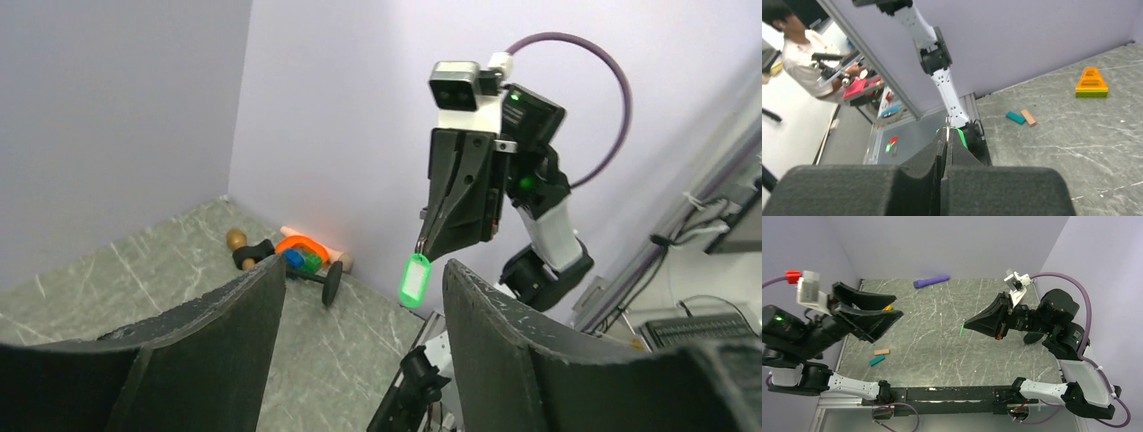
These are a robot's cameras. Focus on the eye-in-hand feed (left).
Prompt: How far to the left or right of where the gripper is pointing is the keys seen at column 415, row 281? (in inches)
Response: In the left-right direction, the keys seen at column 415, row 281 are displaced from the claw by 1.4 in to the right.

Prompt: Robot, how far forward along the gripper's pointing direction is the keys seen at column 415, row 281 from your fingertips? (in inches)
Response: The gripper's remaining advance to be level with the keys seen at column 415, row 281 is 3.2 in.

